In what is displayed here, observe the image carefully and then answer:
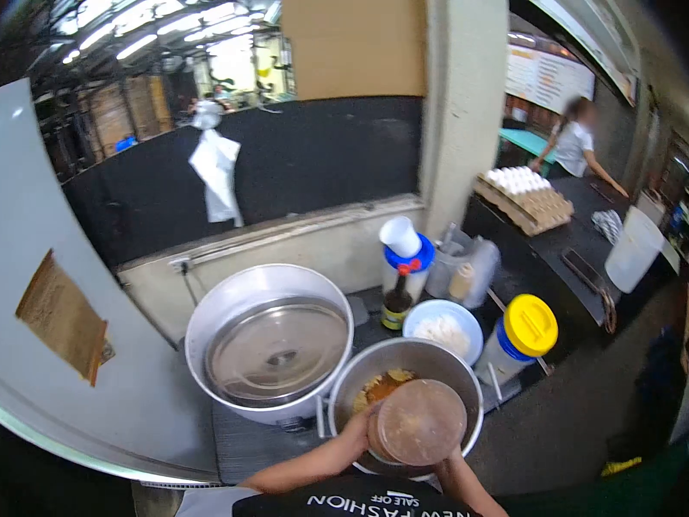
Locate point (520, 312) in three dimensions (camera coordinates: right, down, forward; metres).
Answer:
(0.455, 0.135, 0.563)

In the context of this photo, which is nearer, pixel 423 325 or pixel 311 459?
pixel 311 459

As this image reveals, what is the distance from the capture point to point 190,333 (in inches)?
23.74

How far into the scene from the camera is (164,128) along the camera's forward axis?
19.49 inches

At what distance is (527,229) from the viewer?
67.5cm

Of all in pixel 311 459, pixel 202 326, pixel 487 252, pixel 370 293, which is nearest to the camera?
pixel 311 459

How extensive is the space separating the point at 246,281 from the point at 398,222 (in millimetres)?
484

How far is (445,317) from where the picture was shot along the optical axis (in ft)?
2.70

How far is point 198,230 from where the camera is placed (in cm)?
66.3

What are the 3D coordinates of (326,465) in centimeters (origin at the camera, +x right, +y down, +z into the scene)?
(-2.6, 35.0, 34.7)

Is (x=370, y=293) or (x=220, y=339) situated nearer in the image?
(x=220, y=339)

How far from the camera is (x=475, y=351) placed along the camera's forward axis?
28.11 inches

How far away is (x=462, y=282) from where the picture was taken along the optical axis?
79.4 cm

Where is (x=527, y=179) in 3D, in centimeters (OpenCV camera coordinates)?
(66.5, -29.1, 76.1)

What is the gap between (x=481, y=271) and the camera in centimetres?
77.9

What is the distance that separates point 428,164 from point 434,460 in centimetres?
77.3

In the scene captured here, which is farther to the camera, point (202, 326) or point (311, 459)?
point (202, 326)

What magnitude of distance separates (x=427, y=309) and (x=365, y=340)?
0.24 metres

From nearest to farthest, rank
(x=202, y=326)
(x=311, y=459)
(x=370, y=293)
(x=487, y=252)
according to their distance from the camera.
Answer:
(x=311, y=459)
(x=202, y=326)
(x=487, y=252)
(x=370, y=293)

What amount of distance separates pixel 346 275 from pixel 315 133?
477 millimetres

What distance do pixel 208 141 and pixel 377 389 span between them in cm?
77.3

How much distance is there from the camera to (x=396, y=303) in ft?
2.54

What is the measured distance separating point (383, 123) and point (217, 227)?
0.58 m
